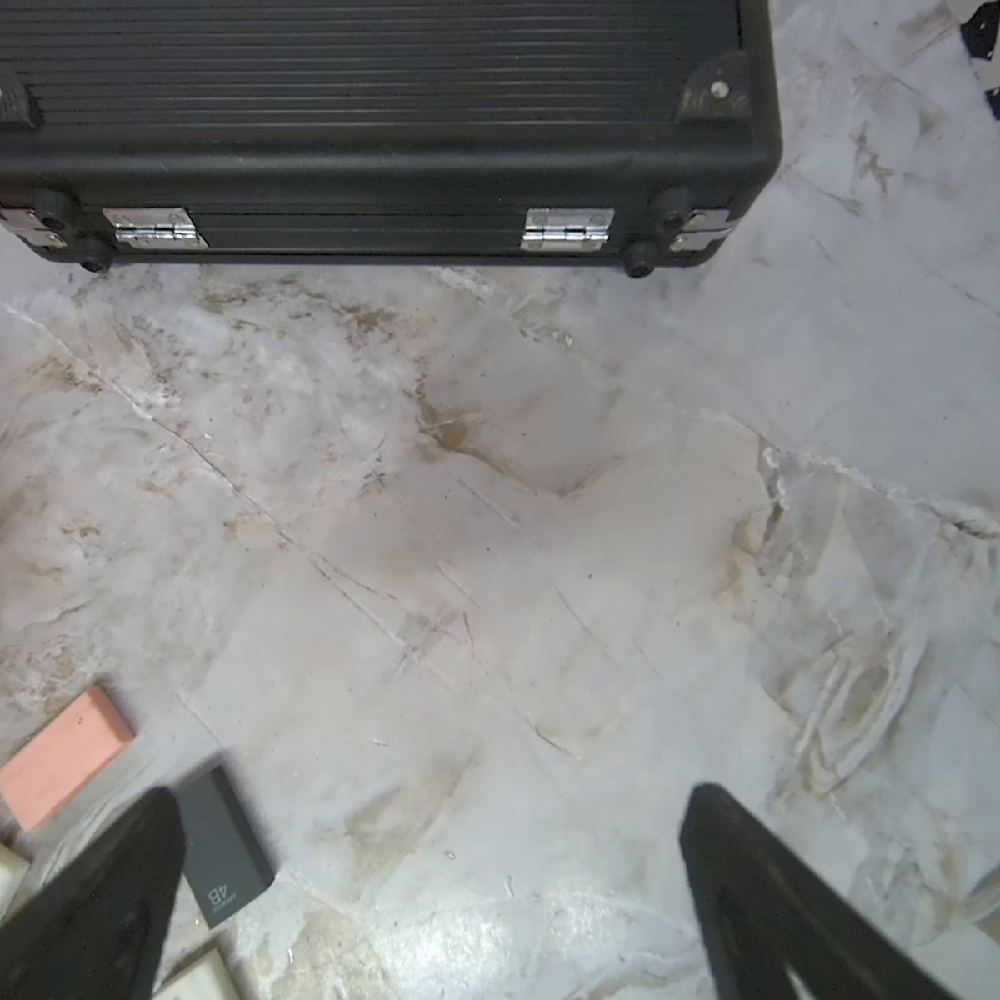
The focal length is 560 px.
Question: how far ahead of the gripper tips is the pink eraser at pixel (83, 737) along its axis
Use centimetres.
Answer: 8.8 centimetres

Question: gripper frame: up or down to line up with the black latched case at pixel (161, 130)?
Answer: up

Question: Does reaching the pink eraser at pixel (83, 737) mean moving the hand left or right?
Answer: left

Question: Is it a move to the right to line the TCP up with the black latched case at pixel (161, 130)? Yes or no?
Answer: no

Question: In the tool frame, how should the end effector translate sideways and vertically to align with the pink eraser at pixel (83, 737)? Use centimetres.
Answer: 13.3 centimetres left, 8.2 centimetres down

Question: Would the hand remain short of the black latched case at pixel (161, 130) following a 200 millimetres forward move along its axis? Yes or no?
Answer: no

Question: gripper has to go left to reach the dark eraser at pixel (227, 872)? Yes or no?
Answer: yes

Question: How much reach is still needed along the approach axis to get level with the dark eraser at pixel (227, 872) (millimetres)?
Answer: 61 millimetres

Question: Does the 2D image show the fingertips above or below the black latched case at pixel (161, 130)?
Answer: below

